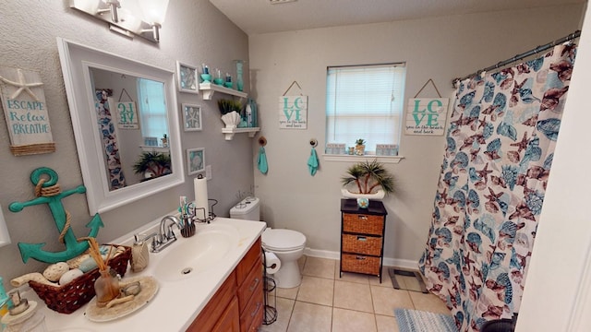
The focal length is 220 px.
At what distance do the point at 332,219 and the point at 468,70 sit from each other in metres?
1.88

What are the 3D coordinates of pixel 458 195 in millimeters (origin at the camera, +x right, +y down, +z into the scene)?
(1305, 240, 1793)

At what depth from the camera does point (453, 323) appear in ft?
5.69

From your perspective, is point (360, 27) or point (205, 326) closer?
point (205, 326)

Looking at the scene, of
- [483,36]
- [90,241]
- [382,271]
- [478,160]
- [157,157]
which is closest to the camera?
[90,241]

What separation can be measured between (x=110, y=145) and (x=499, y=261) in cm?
214

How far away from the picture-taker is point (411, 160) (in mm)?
2203

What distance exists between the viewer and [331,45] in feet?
7.15

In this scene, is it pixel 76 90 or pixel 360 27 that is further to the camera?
pixel 360 27

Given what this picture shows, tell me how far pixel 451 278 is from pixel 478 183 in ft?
2.95

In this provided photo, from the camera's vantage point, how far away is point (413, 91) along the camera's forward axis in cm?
209

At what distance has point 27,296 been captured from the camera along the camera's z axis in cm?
79

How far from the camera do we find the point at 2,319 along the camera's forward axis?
0.59 meters

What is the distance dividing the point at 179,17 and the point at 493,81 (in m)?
2.07

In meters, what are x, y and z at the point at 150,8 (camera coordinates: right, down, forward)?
(-0.79, -0.86, 1.22)

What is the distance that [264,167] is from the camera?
253 cm

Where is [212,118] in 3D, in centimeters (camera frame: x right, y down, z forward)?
(-67, -38, 181)

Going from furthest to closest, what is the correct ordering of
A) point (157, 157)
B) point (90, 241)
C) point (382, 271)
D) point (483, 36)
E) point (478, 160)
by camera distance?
point (382, 271)
point (483, 36)
point (478, 160)
point (157, 157)
point (90, 241)

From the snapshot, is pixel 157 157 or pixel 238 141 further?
pixel 238 141

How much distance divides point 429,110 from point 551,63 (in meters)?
1.05

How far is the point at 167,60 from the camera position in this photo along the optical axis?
136 cm

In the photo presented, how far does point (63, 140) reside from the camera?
35.0 inches

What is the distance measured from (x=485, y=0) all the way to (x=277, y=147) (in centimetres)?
208
